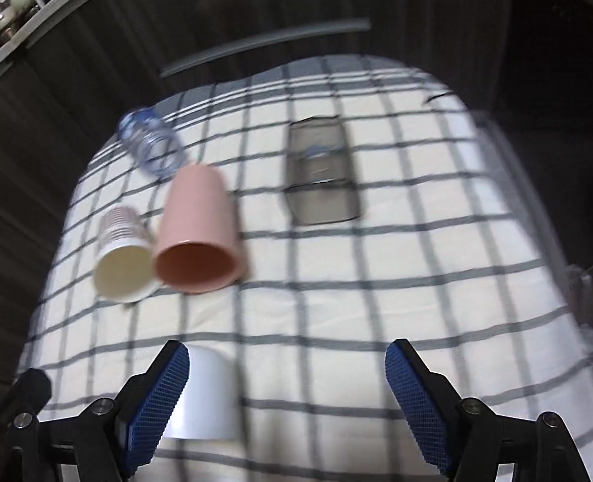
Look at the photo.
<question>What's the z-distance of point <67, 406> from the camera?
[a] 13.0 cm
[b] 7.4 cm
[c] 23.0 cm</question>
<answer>[c] 23.0 cm</answer>
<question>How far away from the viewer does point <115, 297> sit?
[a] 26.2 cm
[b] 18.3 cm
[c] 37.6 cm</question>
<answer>[a] 26.2 cm</answer>
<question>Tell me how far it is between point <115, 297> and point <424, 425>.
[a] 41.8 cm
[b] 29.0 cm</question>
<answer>[b] 29.0 cm</answer>
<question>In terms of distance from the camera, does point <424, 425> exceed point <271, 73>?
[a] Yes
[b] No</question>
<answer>[b] No</answer>
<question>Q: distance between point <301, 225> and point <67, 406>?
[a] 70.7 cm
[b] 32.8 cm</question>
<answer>[b] 32.8 cm</answer>
